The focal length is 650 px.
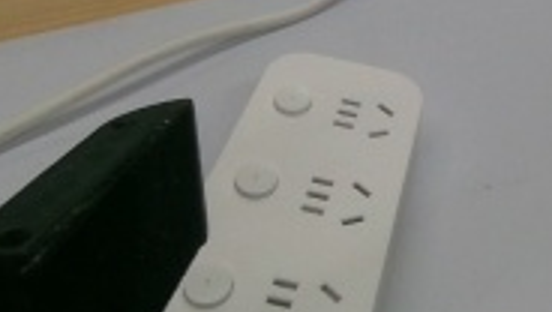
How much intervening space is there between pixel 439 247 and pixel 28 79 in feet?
0.642

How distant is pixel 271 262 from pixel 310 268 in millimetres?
12

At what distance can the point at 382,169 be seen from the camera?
0.241 m

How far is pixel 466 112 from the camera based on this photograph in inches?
11.91

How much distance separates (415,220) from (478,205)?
0.094 feet

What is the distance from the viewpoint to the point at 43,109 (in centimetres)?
29.3

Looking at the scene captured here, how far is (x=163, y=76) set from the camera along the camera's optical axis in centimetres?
31.8

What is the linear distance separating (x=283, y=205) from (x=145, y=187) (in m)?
0.145

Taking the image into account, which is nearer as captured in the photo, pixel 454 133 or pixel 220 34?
pixel 454 133

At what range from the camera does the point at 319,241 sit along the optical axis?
221 mm

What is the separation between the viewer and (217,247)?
8.67 inches

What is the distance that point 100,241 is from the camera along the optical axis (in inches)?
3.09

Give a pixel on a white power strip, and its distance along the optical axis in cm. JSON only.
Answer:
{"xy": [310, 223], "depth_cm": 22.6}

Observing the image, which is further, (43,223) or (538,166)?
(538,166)

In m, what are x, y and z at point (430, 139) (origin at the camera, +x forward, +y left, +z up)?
(0.291, -0.070, 0.007)

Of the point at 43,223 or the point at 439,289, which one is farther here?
the point at 439,289

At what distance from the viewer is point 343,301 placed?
206mm

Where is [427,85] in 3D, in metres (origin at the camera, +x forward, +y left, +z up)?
(0.314, -0.074, 0.034)
